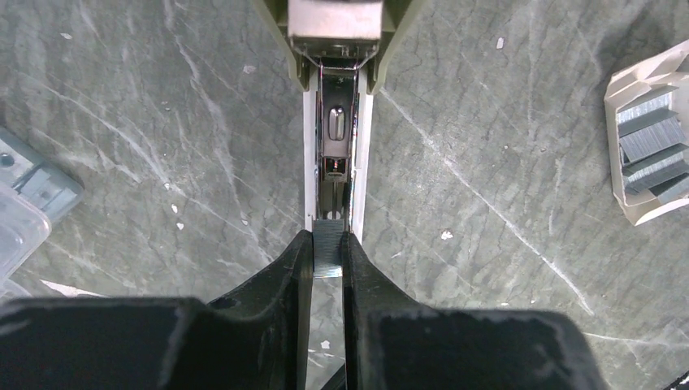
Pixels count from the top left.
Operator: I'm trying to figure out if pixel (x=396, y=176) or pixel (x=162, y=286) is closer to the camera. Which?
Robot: The nearer one is pixel (x=396, y=176).
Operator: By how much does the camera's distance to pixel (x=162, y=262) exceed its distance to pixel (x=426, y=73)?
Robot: Close to 4.7 cm.
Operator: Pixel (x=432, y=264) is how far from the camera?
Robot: 20.3 cm.
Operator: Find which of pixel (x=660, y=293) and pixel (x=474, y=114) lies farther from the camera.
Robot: Pixel (x=660, y=293).
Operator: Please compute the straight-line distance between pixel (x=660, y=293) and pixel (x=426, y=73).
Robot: Close to 20.8 cm.
